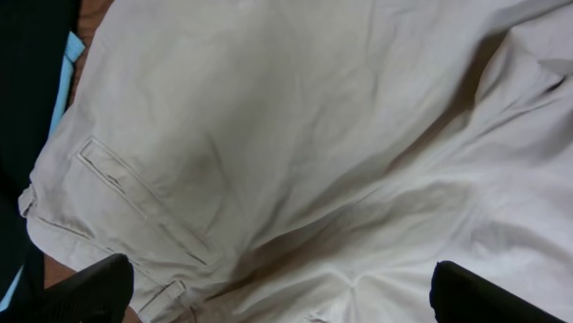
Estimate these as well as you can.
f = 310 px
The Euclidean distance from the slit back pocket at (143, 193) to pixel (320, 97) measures 0.171 metres.
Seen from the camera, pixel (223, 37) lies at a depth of 0.240 metres.
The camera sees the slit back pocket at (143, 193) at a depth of 0.270 metres.
